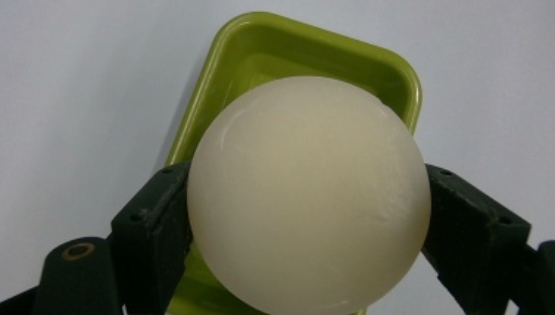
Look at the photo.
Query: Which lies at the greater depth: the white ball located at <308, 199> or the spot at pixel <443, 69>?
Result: the spot at pixel <443, 69>
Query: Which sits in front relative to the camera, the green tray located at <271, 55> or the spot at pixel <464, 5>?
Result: the green tray located at <271, 55>
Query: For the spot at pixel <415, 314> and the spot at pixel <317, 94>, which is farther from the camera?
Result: the spot at pixel <415, 314>
